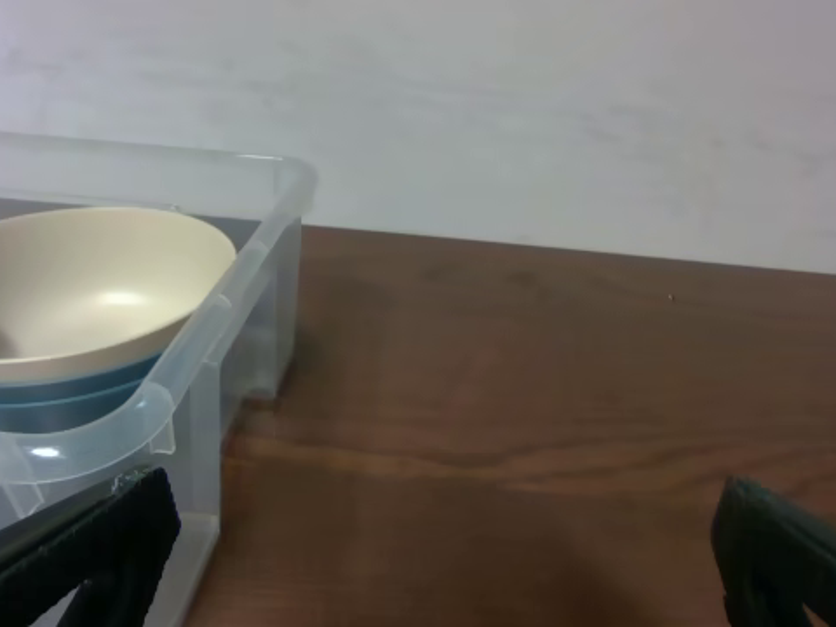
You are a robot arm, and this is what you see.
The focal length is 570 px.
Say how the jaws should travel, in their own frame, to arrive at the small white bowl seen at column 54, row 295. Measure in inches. left 9.4, down 2.6, forward 9.8
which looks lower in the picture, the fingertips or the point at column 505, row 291 the fingertips
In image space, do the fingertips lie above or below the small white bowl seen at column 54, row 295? below
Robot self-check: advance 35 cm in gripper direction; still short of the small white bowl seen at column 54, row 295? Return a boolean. false
